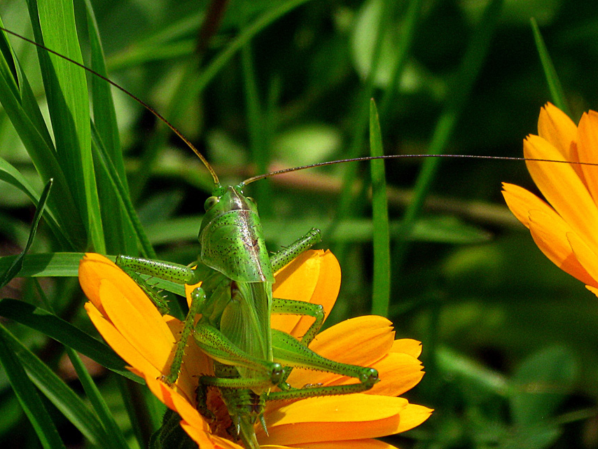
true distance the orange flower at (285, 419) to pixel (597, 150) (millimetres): 60
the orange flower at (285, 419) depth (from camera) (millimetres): 143
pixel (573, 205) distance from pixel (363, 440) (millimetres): 49
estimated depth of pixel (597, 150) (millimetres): 154
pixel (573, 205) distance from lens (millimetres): 154
